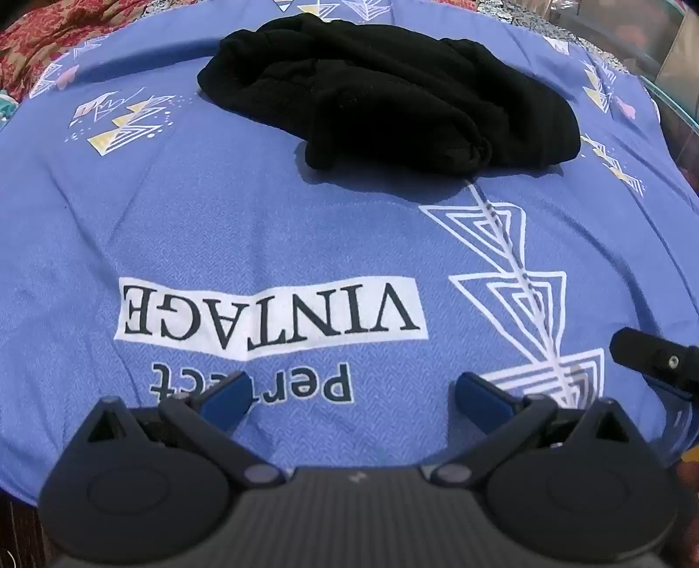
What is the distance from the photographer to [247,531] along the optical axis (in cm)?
4.2

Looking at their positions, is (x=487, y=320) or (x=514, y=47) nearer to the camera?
(x=487, y=320)

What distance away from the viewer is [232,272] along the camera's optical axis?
0.162 metres

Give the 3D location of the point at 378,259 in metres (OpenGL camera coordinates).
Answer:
(0.012, 0.022, -0.177)

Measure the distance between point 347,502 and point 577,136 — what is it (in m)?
0.354

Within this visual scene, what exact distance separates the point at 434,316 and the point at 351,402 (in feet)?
0.199

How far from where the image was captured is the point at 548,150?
228 mm

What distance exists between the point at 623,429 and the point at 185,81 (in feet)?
1.599

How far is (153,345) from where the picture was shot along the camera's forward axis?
13.3 cm

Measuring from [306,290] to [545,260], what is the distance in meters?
0.156

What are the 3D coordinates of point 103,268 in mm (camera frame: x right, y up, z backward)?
(-148, 18, -146)

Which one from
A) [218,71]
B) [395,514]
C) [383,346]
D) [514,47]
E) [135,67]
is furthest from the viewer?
[514,47]

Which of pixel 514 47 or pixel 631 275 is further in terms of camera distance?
pixel 514 47

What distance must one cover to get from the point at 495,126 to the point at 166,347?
262mm

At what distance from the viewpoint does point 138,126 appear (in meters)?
0.227

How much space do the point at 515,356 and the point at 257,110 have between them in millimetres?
276

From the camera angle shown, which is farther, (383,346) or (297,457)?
(383,346)

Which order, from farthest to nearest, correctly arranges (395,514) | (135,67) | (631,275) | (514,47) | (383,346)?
(514,47) → (135,67) → (631,275) → (383,346) → (395,514)

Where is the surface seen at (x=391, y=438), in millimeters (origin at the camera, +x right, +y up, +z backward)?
(14, -57, -126)

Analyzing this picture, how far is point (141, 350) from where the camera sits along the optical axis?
13.0cm

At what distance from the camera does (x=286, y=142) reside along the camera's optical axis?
9.16 inches

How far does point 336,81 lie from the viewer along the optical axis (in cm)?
18.7

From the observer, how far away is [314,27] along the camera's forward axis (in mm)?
230
